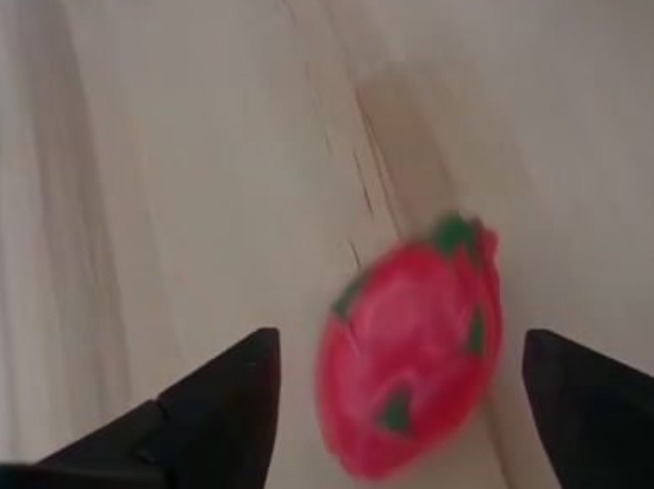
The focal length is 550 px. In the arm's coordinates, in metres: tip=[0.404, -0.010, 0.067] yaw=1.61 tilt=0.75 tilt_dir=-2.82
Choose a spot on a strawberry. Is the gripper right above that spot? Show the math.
Strawberry: at (412, 359)
Where the gripper would land: (422, 377)
Gap right in the picture ≈ -0.003 m
Gap up in the picture ≈ 0.005 m
Picture right, in the arm's axes = (cos(yaw), sin(yaw)) = (cos(1.61), sin(1.61)) = (-0.039, 0.999)
Picture up, in the arm's axes = (-sin(yaw), cos(yaw)) = (-0.999, -0.039)
Move = gap right · picture right + gap up · picture up = -0.003 · (-0.039, 0.999) + 0.005 · (-0.999, -0.039) = (-0.005, -0.003) m
Target = tip + move = (0.404, -0.010) + (-0.005, -0.003) = (0.399, -0.013) m
Length of the move = √((-0.005)² + (-0.003)²) = 0.006 m
Lined up (within 0.02 m)? 0.006 < 0.02, so yes
